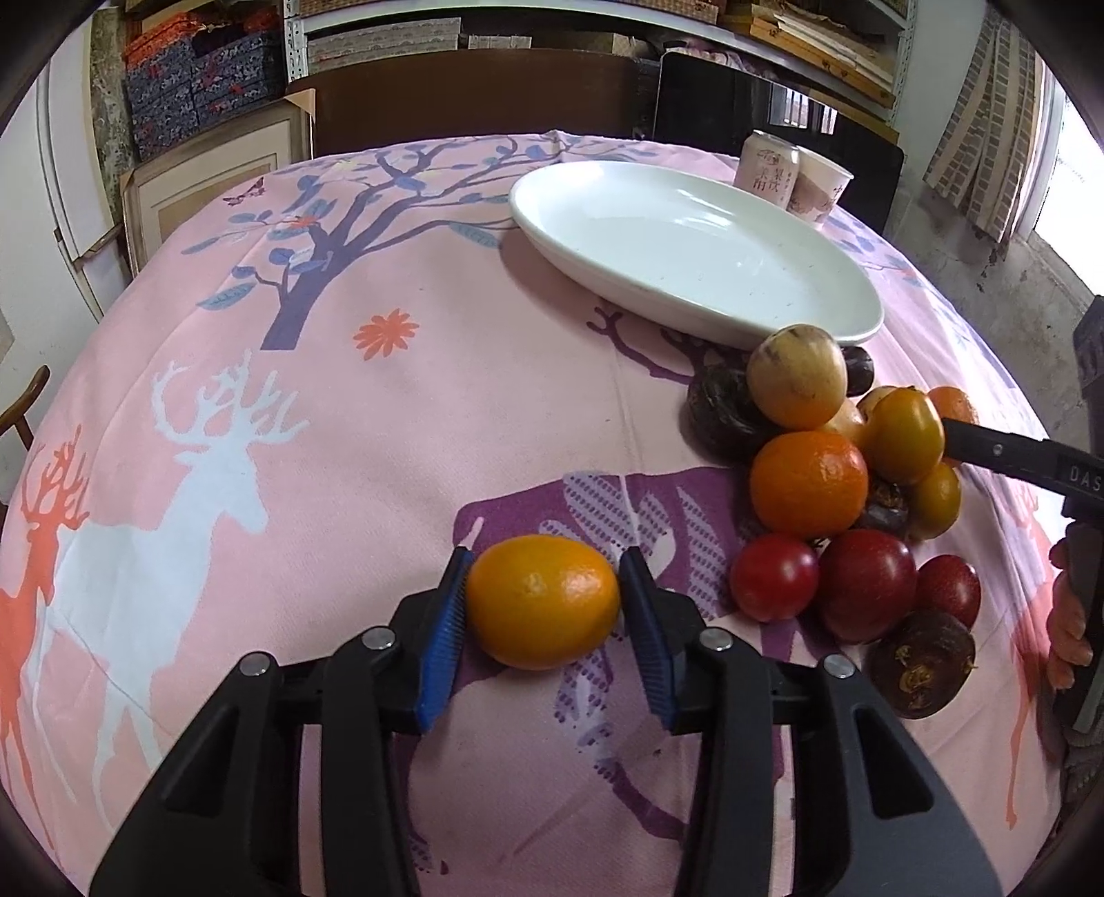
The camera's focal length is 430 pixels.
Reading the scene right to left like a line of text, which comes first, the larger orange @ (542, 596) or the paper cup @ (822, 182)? The paper cup
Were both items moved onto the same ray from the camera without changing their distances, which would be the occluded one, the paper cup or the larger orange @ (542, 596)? The paper cup
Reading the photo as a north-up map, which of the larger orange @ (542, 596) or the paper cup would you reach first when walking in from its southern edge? The larger orange
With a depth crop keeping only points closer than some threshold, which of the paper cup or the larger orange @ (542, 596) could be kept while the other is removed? The larger orange
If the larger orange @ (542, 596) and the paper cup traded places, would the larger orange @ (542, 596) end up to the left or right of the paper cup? Right
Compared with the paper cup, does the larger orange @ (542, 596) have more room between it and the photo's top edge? Yes
